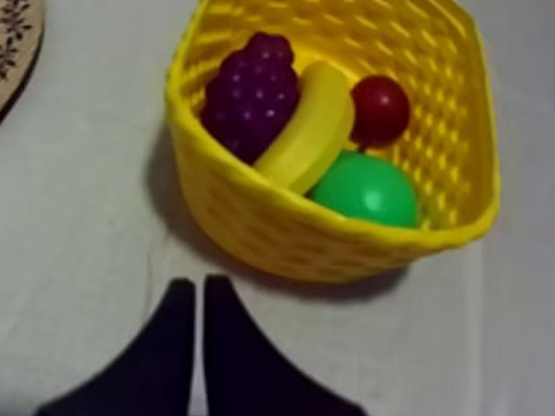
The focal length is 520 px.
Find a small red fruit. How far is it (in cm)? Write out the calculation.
Location: (377, 92)
Opposite edges: (379, 76), (379, 146)
Apparent size = 146 - 76 = 70 px
Actual size ≈ 4.9 cm
Distance from the camera = focal length × actual size / apparent size = 520 × 4.9 / 70 = 36.4 cm
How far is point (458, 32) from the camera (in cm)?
31.8
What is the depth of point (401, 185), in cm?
28.6
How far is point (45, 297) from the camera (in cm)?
26.1
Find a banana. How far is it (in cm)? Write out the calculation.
Location: (293, 164)
Opposite edges: (292, 118), (343, 145)
Apparent size = √((343 - 292)² + (145 - 118)²) = 58 px
Actual size ≈ 3.3 cm
Distance from the camera = focal length × actual size / apparent size = 520 × 3.3 / 58 = 29.6 cm
